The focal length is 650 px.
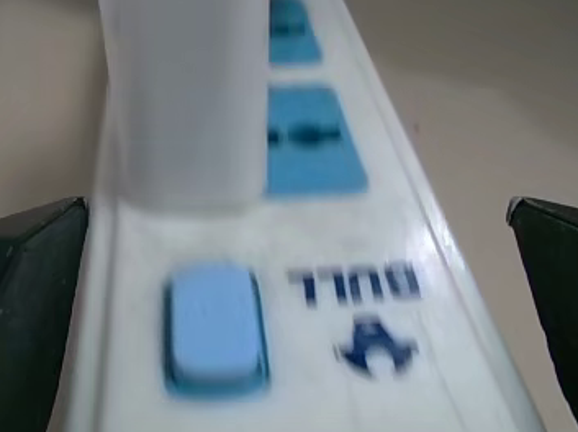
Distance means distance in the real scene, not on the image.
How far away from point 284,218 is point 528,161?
9.9cm

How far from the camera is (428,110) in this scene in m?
0.195

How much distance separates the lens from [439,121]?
192 mm

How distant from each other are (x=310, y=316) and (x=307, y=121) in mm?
46

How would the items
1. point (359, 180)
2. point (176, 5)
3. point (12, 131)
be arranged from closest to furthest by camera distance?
point (176, 5) → point (359, 180) → point (12, 131)

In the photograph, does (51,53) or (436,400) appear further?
(51,53)

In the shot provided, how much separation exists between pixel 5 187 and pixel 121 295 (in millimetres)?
76

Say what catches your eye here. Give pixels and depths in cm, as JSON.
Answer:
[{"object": "power strip", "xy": [369, 313], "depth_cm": 9.9}]

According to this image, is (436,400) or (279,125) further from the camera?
(279,125)

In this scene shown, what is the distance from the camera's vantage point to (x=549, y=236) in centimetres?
9.4

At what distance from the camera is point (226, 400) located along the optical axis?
0.086m

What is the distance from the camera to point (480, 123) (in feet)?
0.633

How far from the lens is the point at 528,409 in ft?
0.301

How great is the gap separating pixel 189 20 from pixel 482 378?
6.5 centimetres

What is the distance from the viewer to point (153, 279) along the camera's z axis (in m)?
0.099

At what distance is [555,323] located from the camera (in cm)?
9.1

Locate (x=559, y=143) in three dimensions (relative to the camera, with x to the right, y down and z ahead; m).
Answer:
(0.077, -0.021, 0.189)

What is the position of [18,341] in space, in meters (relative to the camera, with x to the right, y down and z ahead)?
(-0.032, 0.015, 0.075)
